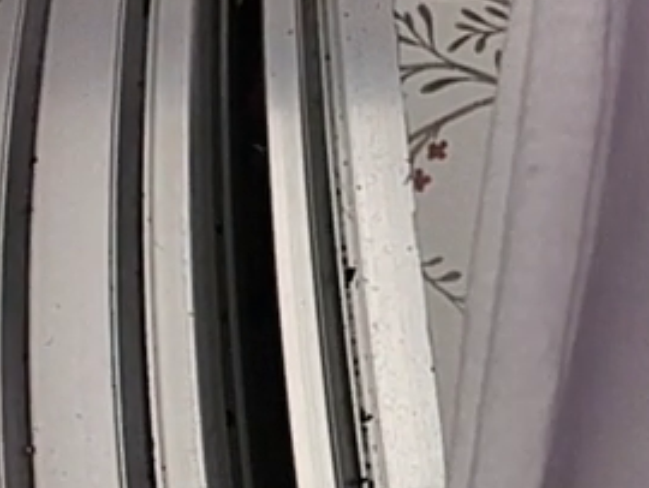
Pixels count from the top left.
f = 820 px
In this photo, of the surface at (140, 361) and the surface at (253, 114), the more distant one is the surface at (253, 114).
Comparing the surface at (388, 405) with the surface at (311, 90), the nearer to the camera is the surface at (388, 405).
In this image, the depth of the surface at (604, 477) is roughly 12.4 centimeters.
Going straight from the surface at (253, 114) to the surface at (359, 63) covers 2.7 centimeters.
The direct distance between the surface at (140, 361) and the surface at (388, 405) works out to 5.0 centimeters.
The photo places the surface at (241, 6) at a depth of 20.1 centimeters.
